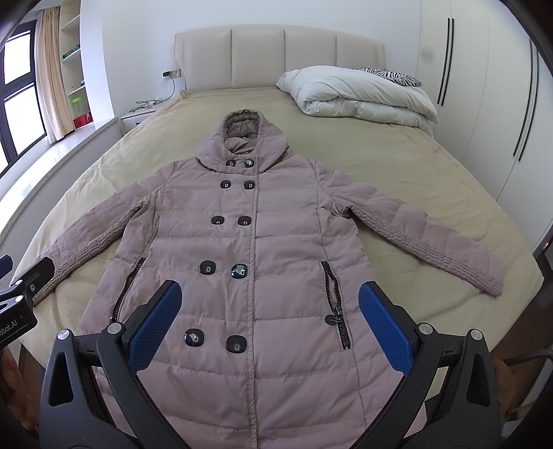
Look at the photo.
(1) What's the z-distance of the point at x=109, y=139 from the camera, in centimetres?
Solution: 127.5 cm
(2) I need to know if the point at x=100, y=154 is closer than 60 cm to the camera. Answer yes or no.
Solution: No
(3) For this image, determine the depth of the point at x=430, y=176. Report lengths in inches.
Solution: 18.9 in
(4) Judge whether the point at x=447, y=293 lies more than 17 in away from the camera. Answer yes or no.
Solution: No
